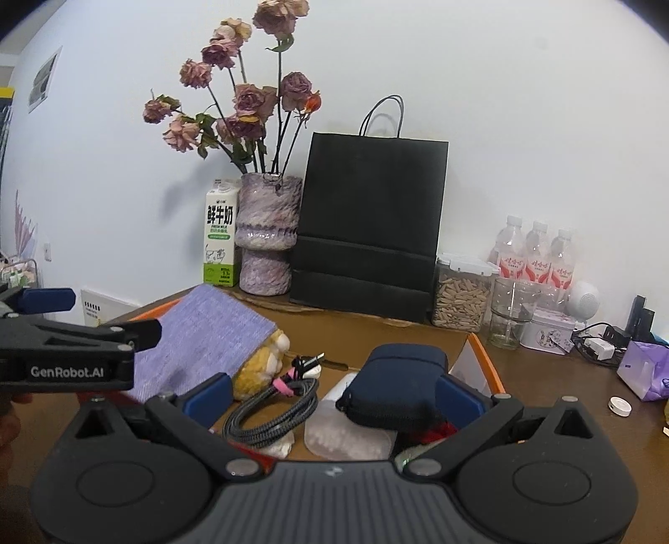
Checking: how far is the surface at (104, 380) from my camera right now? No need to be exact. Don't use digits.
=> Ten centimetres
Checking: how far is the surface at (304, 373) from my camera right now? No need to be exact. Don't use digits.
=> Twenty-eight centimetres
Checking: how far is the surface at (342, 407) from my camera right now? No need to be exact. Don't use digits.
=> Nineteen centimetres
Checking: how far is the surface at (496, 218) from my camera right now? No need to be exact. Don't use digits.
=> Fifty-six centimetres
